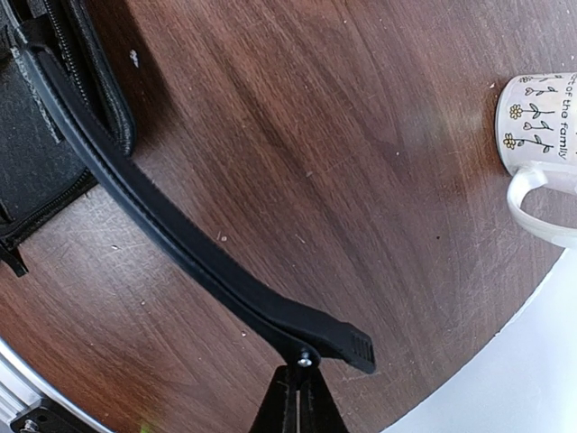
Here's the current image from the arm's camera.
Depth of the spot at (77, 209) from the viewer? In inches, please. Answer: about 5.0 in
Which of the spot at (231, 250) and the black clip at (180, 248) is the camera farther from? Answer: the spot at (231, 250)
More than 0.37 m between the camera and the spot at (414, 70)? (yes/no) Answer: no
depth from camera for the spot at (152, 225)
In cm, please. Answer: about 6.1 cm
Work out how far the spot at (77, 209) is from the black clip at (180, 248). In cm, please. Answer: about 10.5 cm
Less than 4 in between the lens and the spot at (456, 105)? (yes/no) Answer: no
